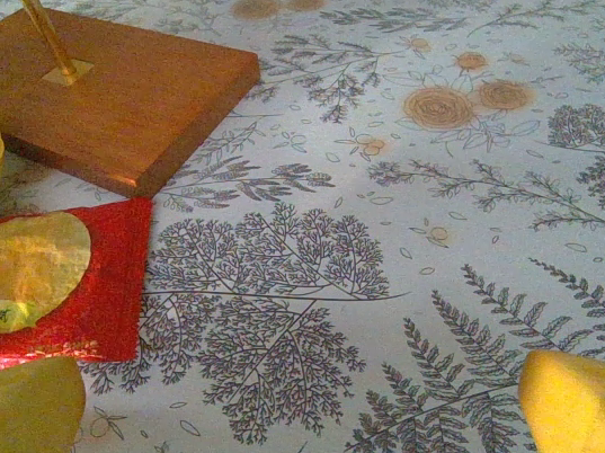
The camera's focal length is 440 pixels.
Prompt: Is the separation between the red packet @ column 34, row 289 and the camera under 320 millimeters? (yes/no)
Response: Yes.

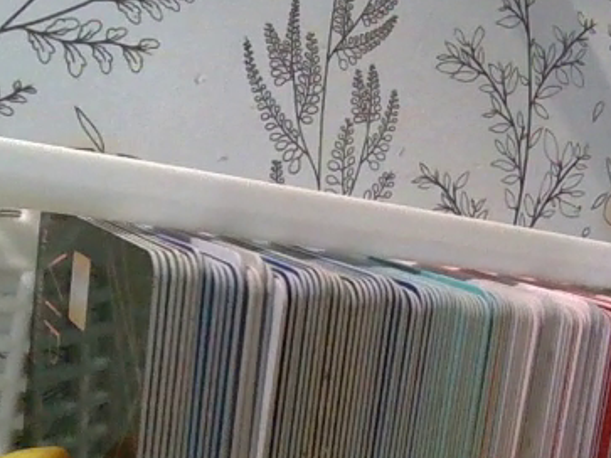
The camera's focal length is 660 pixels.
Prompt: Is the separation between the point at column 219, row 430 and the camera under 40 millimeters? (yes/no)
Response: No.

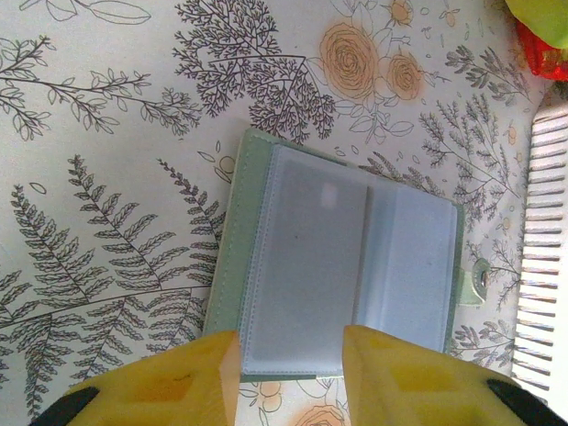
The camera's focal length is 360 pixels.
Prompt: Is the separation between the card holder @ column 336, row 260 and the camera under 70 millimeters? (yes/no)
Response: No.

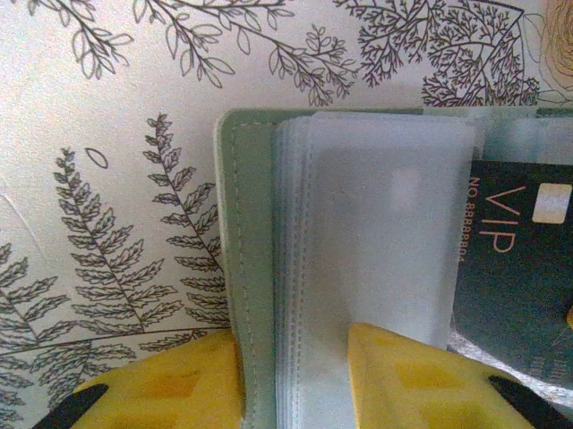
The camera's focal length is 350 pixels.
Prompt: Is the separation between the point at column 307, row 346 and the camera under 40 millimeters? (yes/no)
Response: No.

